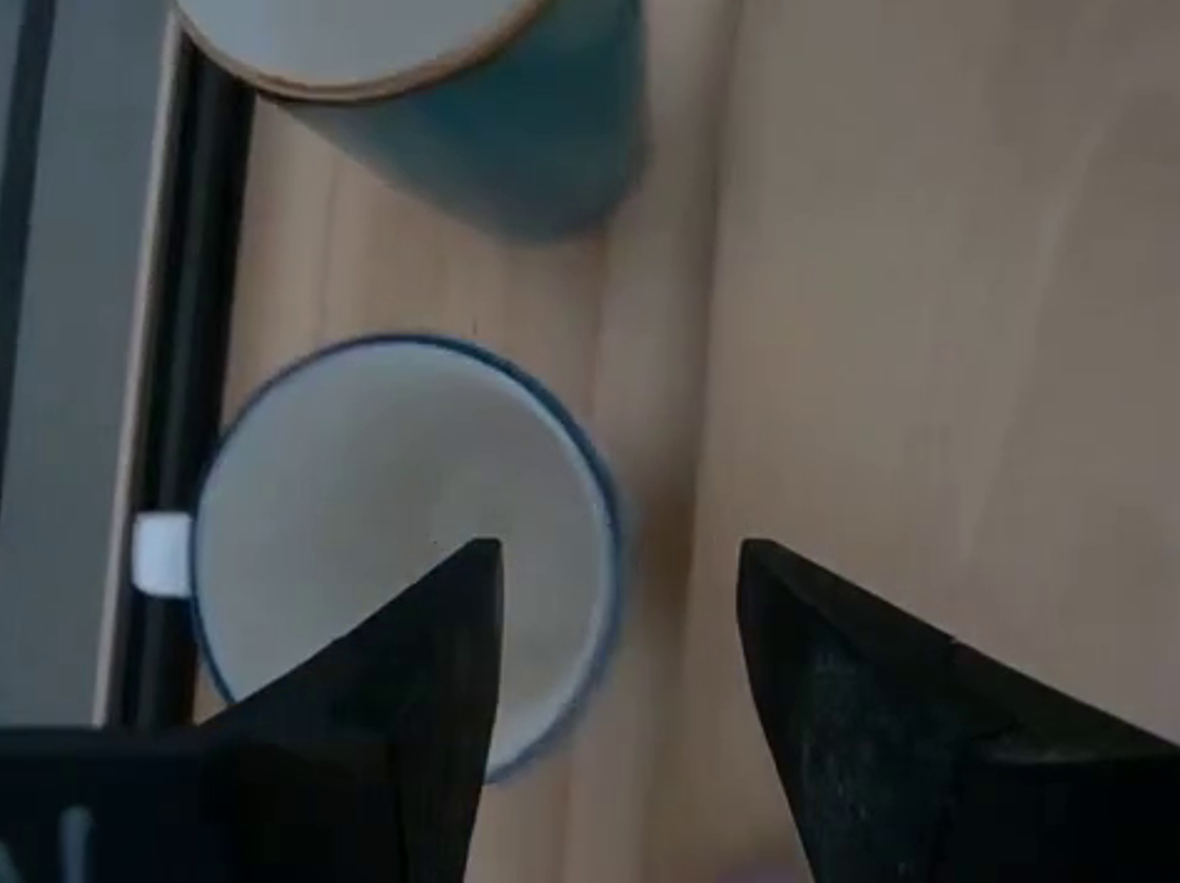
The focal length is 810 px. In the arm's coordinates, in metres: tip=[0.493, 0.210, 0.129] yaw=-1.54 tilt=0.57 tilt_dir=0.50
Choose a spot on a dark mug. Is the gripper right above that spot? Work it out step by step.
Dark mug: at (470, 83)
Going straight down, the gripper lands at: (706, 573)
Gap right in the picture ≈ -0.025 m
Gap up in the picture ≈ 0.077 m
Picture right, in the arm's axes = (cos(yaw), sin(yaw)) = (cos(-1.54), sin(-1.54)) = (0.031, -1.000)
Picture up, in the arm's axes = (-sin(yaw), cos(yaw)) = (1.000, 0.031)
Move = gap right · picture right + gap up · picture up = -0.025 · (0.031, -1.000) + 0.077 · (1.000, 0.031) = (0.076, 0.027) m
Goal = tip + move = (0.493, 0.210) + (0.076, 0.027) = (0.569, 0.237) m
Distance to move = √(0.076² + 0.027²) = 0.081 m
Lined up (within 0.02 m)? 0.081 ≥ 0.02, so no
